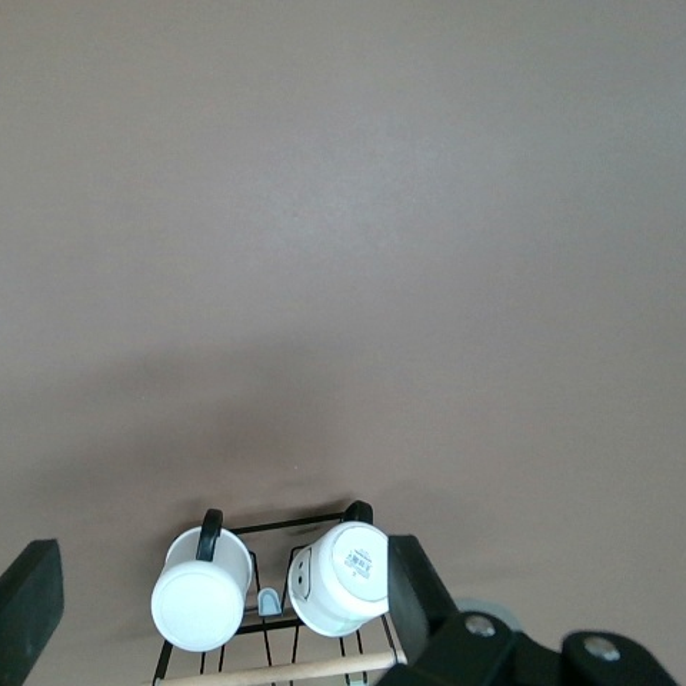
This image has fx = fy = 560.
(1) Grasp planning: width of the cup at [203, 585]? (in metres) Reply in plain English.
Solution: For the cup at [203, 585], the width is 0.080 m.
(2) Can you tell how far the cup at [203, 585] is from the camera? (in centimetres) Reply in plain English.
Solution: The range from the camera to the cup at [203, 585] is 51.1 cm.
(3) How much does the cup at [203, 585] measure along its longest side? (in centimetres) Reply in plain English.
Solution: The longest visible dimension of the cup at [203, 585] is 11.8 cm.
